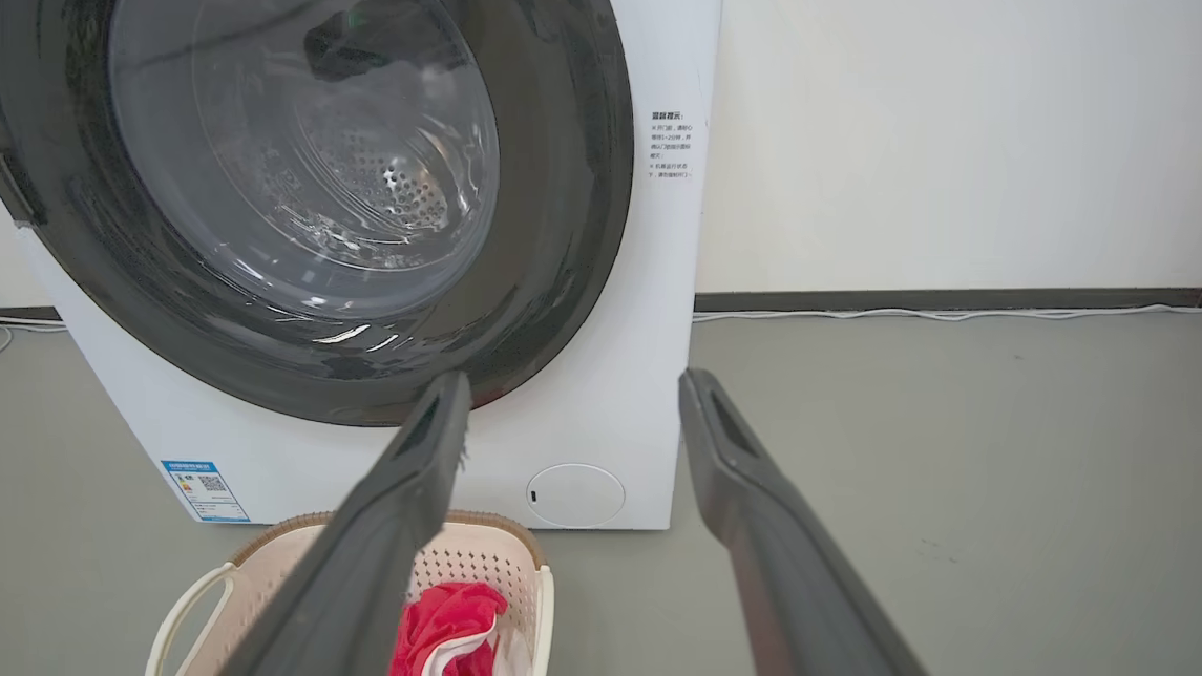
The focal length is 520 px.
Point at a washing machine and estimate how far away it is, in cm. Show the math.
Position in the image: (343, 128)
Edges: (17, 224), (698, 224)
Apparent span = 698 - 17 = 681 px
Real span ~ 54.2 cm
Distance from the camera = focal length * real span / apparent span = 520 * 54.2 / 681 = 41.4 cm
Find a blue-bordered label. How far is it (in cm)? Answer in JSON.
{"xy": [194, 474], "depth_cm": 60.1}
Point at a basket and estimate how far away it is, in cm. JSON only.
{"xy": [484, 548], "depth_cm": 49.5}
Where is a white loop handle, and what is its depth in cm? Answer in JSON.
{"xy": [223, 572], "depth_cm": 44.3}
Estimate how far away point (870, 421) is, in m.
0.768
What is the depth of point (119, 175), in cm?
40.7
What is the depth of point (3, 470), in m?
0.775
